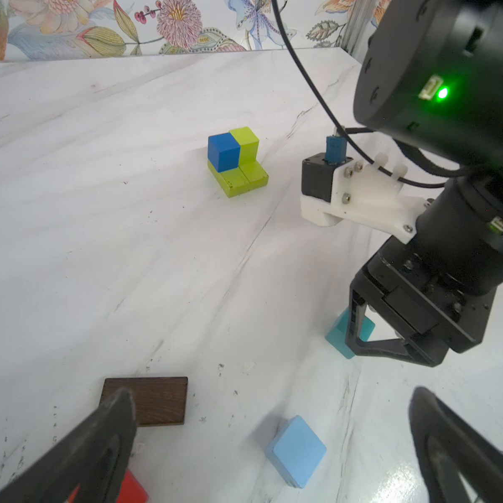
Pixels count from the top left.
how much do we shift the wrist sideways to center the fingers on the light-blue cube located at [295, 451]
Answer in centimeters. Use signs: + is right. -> +1.7
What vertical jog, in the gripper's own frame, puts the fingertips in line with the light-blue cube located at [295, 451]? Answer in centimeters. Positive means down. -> +12.2
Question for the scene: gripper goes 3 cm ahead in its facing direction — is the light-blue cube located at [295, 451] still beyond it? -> Yes.
